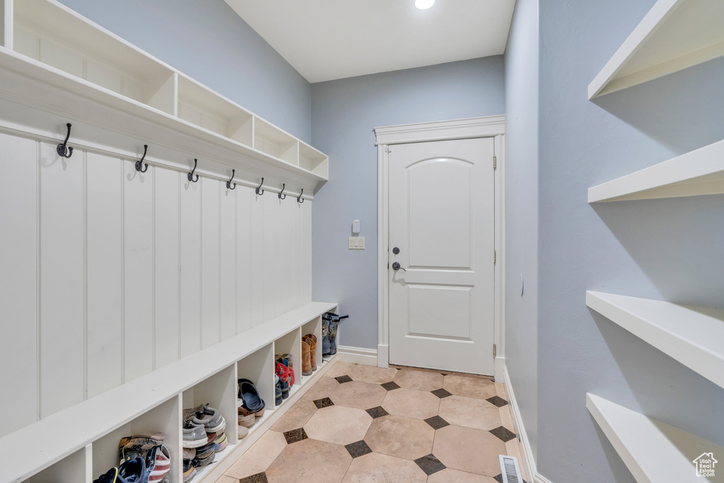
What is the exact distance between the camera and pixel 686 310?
829mm

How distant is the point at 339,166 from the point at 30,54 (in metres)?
2.10

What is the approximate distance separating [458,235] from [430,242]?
9.2 inches

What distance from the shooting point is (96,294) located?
50.3 inches

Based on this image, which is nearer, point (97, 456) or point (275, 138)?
point (97, 456)

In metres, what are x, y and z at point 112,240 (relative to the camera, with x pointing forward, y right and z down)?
(1.33, -1.02, 0.00)

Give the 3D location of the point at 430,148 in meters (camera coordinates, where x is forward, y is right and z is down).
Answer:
(2.76, 0.58, -0.78)

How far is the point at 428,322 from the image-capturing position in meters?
2.79

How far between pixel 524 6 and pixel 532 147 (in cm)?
79

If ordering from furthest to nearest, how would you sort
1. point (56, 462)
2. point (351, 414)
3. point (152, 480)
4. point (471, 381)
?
1. point (471, 381)
2. point (351, 414)
3. point (152, 480)
4. point (56, 462)

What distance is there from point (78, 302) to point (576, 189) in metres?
1.87

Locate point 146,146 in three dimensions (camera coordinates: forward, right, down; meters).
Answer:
(1.45, -0.96, -0.42)

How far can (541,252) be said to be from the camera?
1313 mm

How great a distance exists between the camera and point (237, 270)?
2.05 metres

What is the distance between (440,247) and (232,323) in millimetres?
1686

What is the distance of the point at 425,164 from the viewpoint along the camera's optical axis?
2.77 meters

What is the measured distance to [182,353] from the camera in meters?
1.66

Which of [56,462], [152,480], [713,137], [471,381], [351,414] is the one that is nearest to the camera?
[713,137]

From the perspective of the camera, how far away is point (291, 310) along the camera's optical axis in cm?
267

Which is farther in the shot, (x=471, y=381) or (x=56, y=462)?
(x=471, y=381)

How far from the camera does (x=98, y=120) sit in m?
1.24

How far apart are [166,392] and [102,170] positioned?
92cm

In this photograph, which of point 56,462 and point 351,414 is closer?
point 56,462
